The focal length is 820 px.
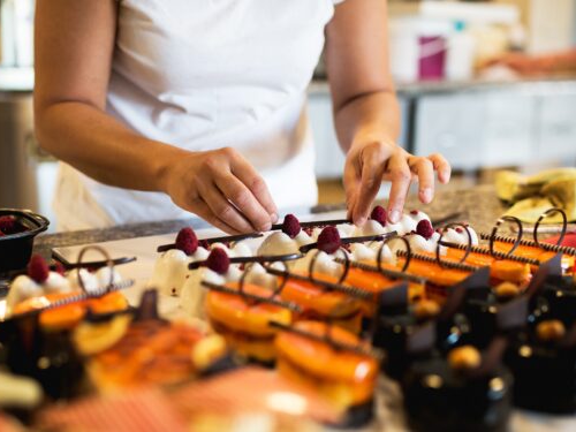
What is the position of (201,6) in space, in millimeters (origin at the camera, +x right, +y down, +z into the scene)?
(-167, -402, 1567)

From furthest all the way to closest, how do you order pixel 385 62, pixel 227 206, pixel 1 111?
pixel 1 111 → pixel 385 62 → pixel 227 206

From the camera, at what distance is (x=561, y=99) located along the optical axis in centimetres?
479

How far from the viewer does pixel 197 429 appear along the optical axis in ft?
2.01

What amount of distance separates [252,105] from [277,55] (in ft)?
0.38

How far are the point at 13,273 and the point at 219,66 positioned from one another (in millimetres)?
649

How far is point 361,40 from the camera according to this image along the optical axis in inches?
71.5

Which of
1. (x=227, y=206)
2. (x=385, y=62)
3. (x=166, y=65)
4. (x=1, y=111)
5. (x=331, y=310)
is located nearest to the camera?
(x=331, y=310)

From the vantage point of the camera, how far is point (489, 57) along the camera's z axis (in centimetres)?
516

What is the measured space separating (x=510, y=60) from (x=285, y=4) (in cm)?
351

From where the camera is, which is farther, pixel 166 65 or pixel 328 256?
pixel 166 65

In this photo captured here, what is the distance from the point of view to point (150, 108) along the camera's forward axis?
1.65 metres

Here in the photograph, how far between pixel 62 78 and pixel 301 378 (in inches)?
34.7

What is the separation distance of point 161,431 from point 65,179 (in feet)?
4.22

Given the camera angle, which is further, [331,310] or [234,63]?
[234,63]

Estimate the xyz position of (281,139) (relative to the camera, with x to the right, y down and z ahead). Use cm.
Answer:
(-1, -17, 180)

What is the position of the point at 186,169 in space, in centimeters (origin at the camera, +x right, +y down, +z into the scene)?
(-16, -7, 124)

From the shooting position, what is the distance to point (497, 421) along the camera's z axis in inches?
28.8

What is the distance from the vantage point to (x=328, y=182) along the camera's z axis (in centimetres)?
395

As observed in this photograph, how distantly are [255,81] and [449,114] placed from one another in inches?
109

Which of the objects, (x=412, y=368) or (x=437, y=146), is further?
(x=437, y=146)

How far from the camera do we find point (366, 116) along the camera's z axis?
69.9 inches

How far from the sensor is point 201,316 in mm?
1042
